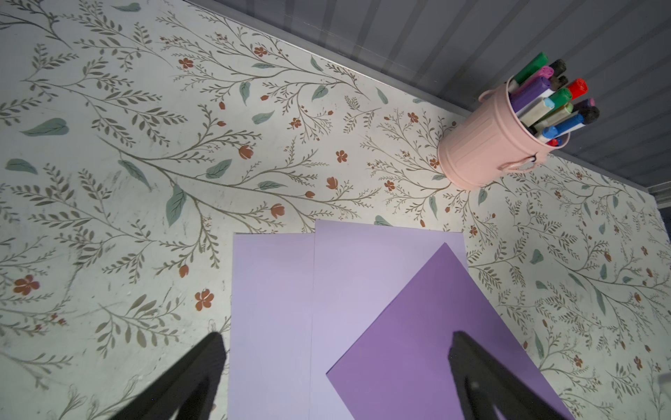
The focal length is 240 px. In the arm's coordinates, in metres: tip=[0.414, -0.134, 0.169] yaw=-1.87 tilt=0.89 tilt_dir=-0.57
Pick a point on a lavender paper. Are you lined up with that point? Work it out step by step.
Lavender paper: pixel (272, 309)
Going straight down, the gripper lands at: (285, 321)
Offset right in the image ≈ -0.014 m
Offset up in the image ≈ 0.010 m
Image right, in the arm's axes = (cos(yaw), sin(yaw)) = (cos(-1.87), sin(-1.87)) = (-0.295, -0.956)
Image up, in the arm's axes = (-sin(yaw), cos(yaw)) = (0.956, -0.295)
Move = offset right * image right + offset up * image up = -0.014 * (-0.295, -0.956) + 0.010 * (0.956, -0.295) = (0.014, 0.010) m
Target = tip + move = (0.414, -0.134) + (0.014, 0.010) = (0.428, -0.124) m
Distance to move = sqrt(0.014^2 + 0.010^2) = 0.017 m
Lined up (within 0.02 m)? 0.017 < 0.02, so yes
